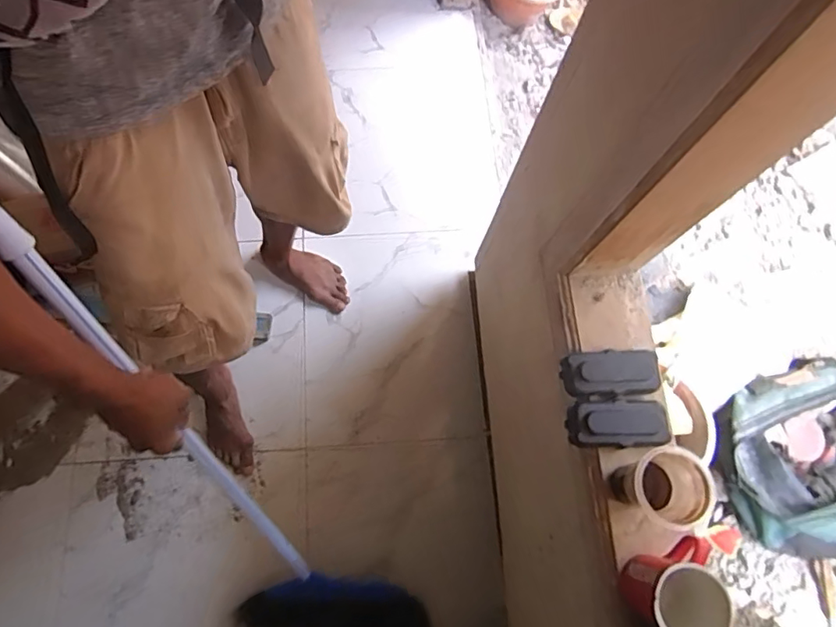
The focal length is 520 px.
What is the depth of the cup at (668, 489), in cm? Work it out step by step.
Edge pixels: (614, 468), (708, 522)
True size ≈ 10.9 cm
Size in pixels = √((708 − 614)² + (522 − 468)²) = 108 px
Distance from the camera = focal length × true size / size in pixels = 520 × 10.9 / 108 = 52.5 cm
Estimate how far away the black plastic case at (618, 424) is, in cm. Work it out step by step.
Edge pixels: (565, 426), (668, 420)
True size ≈ 11.3 cm
Size in pixels = √((668 − 565)² + (426 − 420)²) = 103 px
Distance from the camera = focal length × true size / size in pixels = 520 × 11.3 / 103 = 57.0 cm
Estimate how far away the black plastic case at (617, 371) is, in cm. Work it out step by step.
Edge pixels: (559, 377), (659, 369)
True size ≈ 11.3 cm
Size in pixels = √((659 − 559)² + (377 − 369)²) = 100 px
Distance from the camera = focal length × true size / size in pixels = 520 × 11.3 / 100 = 58.8 cm
